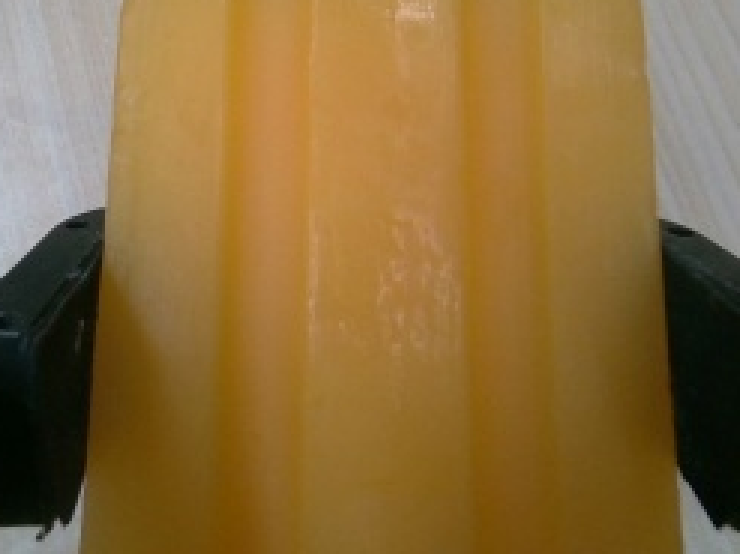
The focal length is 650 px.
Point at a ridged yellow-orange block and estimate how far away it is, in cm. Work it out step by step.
Position in the image: (384, 378)
Opposite edges: (109, 244), (657, 244)
Apparent span = 657 - 109 = 548 px
Physical span ≈ 6.5 cm
Depth = focal length * physical span / apparent span = 650 * 6.5 / 548 = 7.7 cm
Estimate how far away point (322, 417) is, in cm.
7.2
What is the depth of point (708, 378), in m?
0.071
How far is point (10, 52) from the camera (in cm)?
19.8
